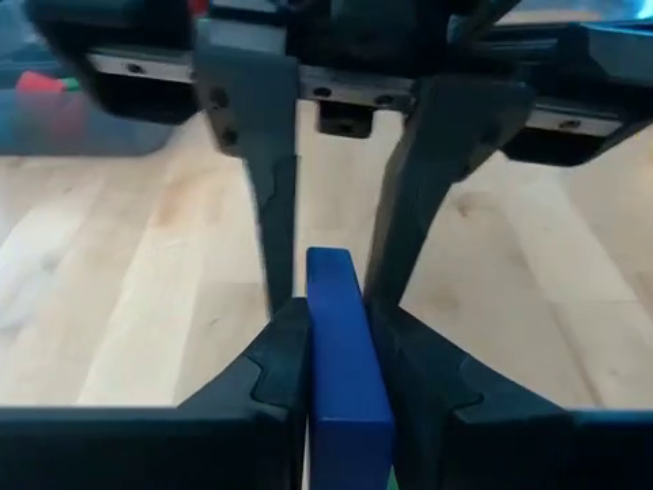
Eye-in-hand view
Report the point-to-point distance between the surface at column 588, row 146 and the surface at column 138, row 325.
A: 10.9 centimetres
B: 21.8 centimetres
B: 21.8 centimetres
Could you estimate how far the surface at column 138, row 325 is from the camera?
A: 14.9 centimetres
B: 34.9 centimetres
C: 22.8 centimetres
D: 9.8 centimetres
C: 22.8 centimetres
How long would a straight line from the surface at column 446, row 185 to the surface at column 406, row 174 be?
1.2 centimetres.
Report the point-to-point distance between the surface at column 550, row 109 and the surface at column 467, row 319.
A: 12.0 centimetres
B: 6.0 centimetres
A: 12.0 centimetres
